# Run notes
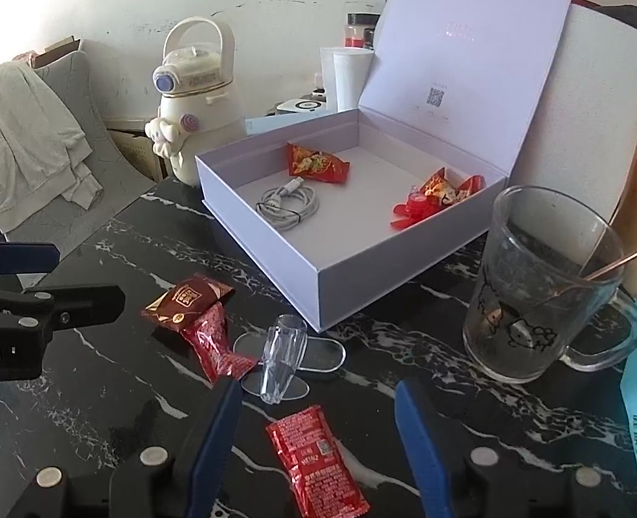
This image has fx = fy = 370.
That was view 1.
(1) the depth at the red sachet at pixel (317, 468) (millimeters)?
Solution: 179 millimeters
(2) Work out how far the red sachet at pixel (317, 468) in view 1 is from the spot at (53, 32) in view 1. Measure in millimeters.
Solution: 1492 millimeters
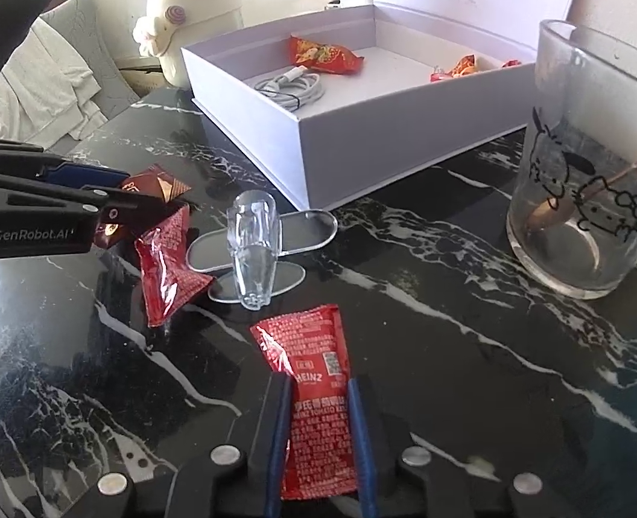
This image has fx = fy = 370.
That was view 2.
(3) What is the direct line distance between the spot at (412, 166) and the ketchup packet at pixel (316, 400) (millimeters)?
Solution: 150 millimeters
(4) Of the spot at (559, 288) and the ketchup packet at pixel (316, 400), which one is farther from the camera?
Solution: the spot at (559, 288)
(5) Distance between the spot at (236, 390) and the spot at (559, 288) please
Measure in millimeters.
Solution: 150 millimeters
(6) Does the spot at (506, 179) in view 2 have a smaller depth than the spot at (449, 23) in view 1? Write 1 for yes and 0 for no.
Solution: 1
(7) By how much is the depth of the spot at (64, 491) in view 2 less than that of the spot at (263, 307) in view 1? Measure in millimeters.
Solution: 174 millimeters
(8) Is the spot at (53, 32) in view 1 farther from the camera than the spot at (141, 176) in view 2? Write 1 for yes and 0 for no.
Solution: 1
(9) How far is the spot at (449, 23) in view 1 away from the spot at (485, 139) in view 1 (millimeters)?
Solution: 141 millimeters
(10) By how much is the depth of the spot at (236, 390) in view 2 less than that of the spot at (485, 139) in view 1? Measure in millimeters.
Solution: 187 millimeters
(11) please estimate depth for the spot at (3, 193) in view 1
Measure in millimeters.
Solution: 632 millimeters
